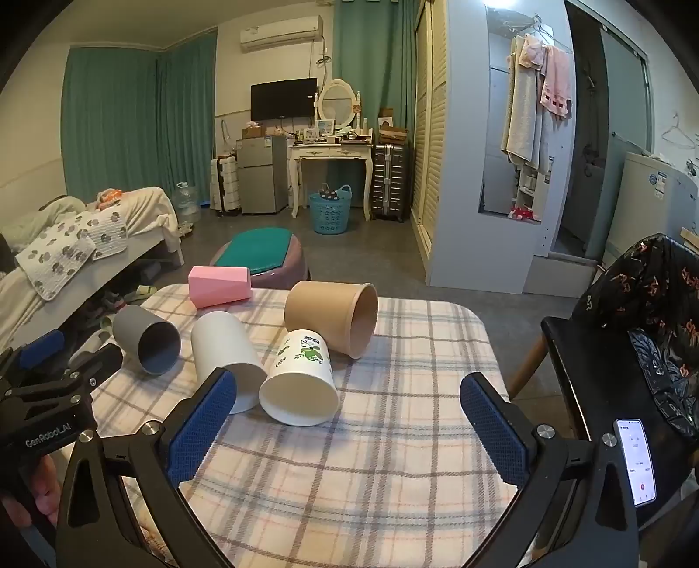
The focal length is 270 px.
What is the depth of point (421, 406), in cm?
25.4
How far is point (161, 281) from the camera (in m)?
1.463
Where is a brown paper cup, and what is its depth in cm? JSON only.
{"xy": [336, 310], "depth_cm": 27.3}
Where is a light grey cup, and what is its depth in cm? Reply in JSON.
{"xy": [149, 338], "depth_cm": 30.3}
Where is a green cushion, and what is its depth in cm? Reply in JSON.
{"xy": [258, 249], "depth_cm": 69.6}
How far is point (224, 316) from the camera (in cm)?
27.8
